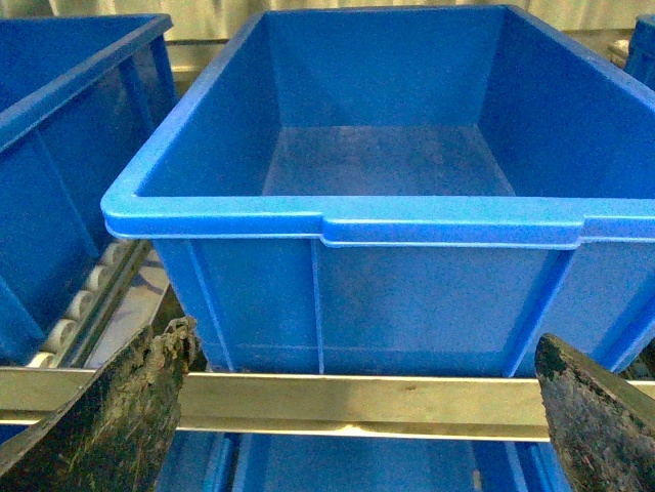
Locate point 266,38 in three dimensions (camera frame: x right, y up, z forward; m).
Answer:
(-0.084, 0.293, 0.561)

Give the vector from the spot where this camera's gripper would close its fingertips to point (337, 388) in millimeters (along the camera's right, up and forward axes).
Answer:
(-1, -72, 177)

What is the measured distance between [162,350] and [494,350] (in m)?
0.24

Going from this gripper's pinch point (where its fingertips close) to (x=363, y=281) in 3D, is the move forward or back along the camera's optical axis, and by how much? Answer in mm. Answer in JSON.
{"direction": "forward", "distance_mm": 128}

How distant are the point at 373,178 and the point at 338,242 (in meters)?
0.37

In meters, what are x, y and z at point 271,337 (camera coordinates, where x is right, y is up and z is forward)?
(-0.037, -0.059, 0.274)

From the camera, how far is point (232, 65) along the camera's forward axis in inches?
15.65

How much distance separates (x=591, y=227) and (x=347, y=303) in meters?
0.13

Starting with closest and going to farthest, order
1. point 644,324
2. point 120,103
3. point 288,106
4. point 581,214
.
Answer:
1. point 581,214
2. point 644,324
3. point 120,103
4. point 288,106

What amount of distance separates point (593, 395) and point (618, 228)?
0.444 ft

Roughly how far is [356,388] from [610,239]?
0.17m

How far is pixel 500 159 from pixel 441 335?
14.32 inches

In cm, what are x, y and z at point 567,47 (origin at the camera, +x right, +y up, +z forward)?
(22.9, 19.3, 38.5)

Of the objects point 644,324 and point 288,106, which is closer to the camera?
point 644,324

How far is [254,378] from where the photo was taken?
0.883 feet

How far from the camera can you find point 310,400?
0.938 ft

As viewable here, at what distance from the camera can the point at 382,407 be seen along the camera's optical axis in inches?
11.32

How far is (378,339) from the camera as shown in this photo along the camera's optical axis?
270mm

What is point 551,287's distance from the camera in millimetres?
219

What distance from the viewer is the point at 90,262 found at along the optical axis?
41.7cm

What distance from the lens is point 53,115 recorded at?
13.52 inches

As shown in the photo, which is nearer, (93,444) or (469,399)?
(93,444)

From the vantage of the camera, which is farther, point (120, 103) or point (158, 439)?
point (120, 103)

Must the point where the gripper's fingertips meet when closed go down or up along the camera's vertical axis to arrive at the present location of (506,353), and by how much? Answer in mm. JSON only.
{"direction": "down", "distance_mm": 46}

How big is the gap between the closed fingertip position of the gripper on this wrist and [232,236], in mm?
113

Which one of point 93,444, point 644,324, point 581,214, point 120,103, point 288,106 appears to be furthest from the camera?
point 288,106

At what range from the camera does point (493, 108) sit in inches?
22.35
